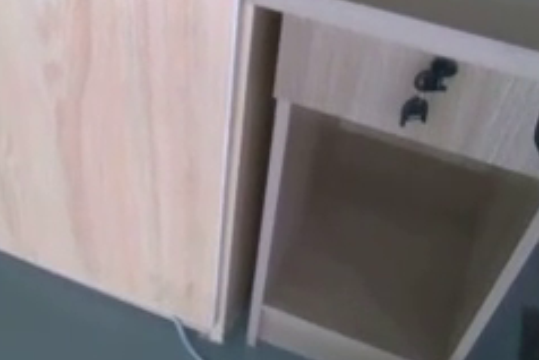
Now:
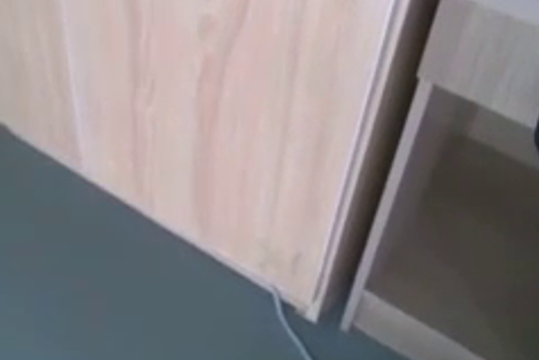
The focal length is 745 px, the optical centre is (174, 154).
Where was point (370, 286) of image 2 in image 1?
[268, 301]
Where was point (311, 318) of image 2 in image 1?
[216, 340]
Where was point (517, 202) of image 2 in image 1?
[396, 188]
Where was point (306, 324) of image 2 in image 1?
[213, 347]
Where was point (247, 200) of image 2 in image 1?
[130, 237]
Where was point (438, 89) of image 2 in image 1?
[296, 107]
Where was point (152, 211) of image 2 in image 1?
[36, 260]
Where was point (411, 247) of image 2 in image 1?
[302, 252]
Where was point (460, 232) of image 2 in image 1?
[347, 227]
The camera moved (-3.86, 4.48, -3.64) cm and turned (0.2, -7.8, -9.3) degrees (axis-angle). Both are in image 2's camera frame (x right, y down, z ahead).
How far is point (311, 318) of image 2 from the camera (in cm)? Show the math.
In image 1: (216, 340)
Lens distortion: small
Corrected for the turn = (216, 340) rotated by (-0.2, 7.8, 9.3) degrees = (287, 358)
Parallax in y = 358 - 318 = 40 px
Pixels from centre = 358 - 154 = 204 px
Depth = (focal length × move down - pixels from centre × move ahead) / parallax = (745 × 4.48 - 204 × (-3.64)) / 40 = (3337.6 - (-742.56)) / 40 = 4080.16 / 40 = 102.0 cm
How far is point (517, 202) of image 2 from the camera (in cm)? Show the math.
In image 1: (396, 188)
Lens distortion: small
Corrected for the turn = (396, 188) rotated by (-0.2, 7.8, 9.3) degrees = (502, 238)
Parallax in y = 238 - 202 = 36 px
Pixels from centre = 238 - 154 = 84 px
Depth = (focal length × move down - pixels from centre × move ahead) / parallax = (745 × 4.48 - 84 × (-3.64)) / 36 = (3337.6 - (-305.76)) / 36 = 3643.36 / 36 = 101.2 cm
